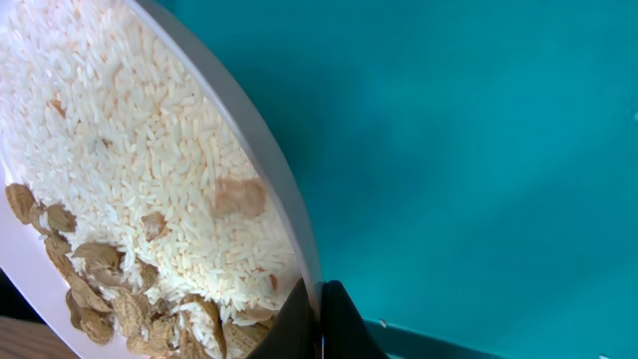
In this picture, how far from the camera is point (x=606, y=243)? 19.4 centimeters
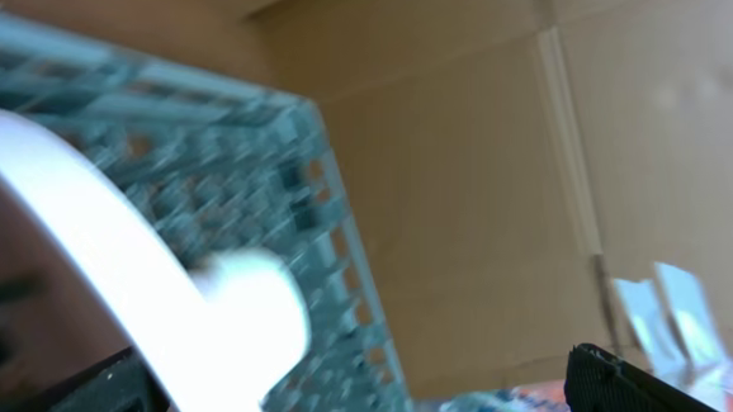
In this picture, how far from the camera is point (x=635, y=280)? 65.0 centimeters
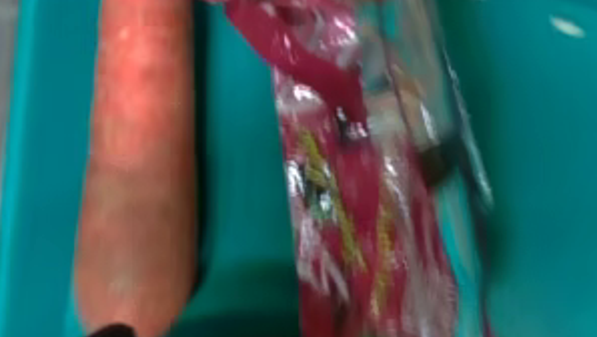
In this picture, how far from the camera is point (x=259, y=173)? 17.9 centimeters
